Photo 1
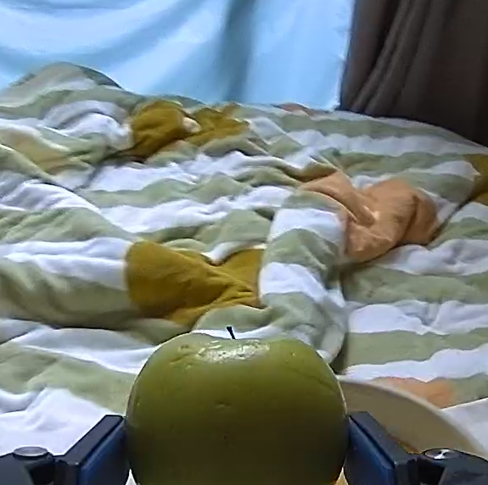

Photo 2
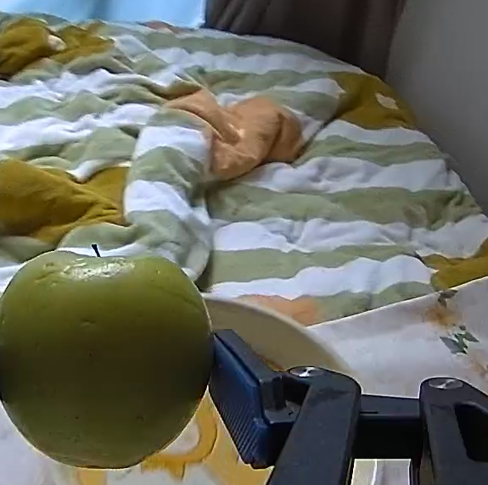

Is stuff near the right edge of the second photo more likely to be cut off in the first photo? yes
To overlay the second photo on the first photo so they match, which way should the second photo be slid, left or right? right
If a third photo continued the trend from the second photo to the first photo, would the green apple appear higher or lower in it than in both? lower
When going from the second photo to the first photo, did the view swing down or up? up
